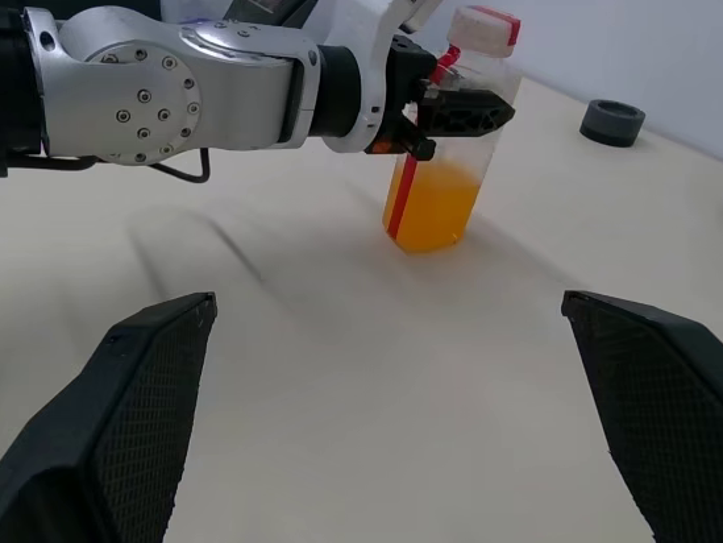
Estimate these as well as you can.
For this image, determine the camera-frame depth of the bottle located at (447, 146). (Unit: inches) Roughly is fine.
About 13 inches.
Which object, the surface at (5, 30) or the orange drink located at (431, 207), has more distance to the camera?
The orange drink located at (431, 207).
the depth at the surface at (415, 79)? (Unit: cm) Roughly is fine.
About 29 centimeters.
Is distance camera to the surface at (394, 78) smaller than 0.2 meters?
No.
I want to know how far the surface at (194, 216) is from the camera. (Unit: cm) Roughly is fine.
About 38 centimeters.
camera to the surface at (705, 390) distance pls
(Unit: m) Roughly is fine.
About 0.07 meters.
